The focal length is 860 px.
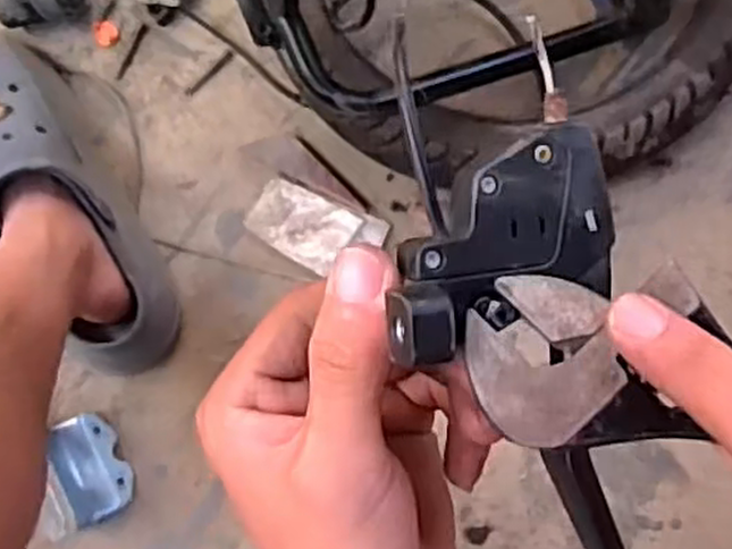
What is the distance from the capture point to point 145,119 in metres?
0.672

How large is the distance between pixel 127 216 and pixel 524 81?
0.307 metres

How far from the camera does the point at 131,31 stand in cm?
67.9

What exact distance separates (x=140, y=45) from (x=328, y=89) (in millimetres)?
203

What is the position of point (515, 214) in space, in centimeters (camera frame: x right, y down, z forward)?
(3.8, -1.5, 22.2)

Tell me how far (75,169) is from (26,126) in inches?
1.78

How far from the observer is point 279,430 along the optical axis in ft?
0.782

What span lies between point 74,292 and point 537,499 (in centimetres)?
35.1

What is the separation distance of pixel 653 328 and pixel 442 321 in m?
0.046

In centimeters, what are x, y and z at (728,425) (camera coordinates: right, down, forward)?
(7.4, 3.1, 17.7)

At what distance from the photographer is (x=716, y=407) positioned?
0.586 ft

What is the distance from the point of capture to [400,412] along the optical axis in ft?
0.889

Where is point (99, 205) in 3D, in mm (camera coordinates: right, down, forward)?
(-191, -48, 621)

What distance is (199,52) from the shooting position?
67.7 cm

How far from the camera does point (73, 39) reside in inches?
27.22

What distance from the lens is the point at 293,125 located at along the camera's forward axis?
2.173 ft

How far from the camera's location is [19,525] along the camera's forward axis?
15.81 inches
